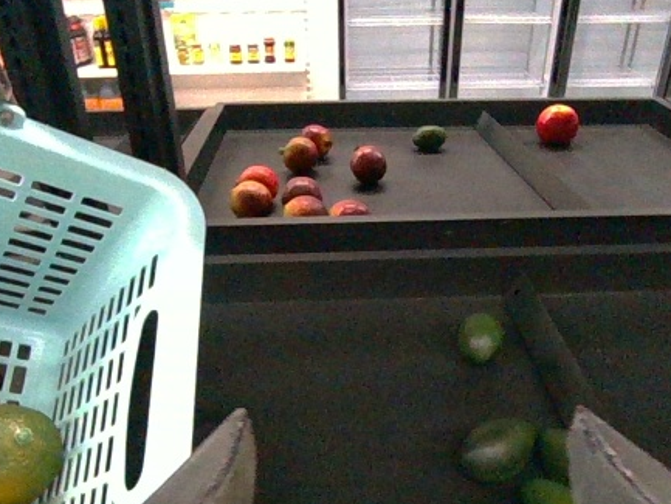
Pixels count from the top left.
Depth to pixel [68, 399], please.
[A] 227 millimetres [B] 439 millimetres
[B] 439 millimetres
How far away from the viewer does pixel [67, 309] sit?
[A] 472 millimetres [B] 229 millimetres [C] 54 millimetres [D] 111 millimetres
[A] 472 millimetres
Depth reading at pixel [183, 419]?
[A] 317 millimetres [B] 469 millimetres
[A] 317 millimetres
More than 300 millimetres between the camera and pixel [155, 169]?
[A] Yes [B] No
[A] Yes
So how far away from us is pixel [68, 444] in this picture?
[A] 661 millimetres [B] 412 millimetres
[B] 412 millimetres
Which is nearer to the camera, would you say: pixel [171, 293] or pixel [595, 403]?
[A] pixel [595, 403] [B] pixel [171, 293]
[B] pixel [171, 293]
